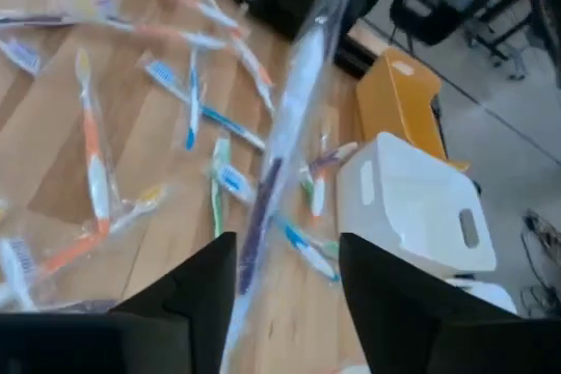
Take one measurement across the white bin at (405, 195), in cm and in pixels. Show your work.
True size ≈ 22.3 cm
Edges: (340, 171), (490, 240)
Size in the image = √((490 − 340)² + (240 − 171)²) = 165 px
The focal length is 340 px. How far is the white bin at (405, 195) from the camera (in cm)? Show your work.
Distance = focal length × true size / size in the image = 340 × 22.3 / 165 = 46.0 cm
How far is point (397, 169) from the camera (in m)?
0.466
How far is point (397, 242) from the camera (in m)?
0.359
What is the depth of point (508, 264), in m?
2.381
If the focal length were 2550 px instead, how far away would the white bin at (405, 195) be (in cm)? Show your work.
Distance = focal length × true size / size in the image = 2550 × 22.3 / 165 = 344.6 cm
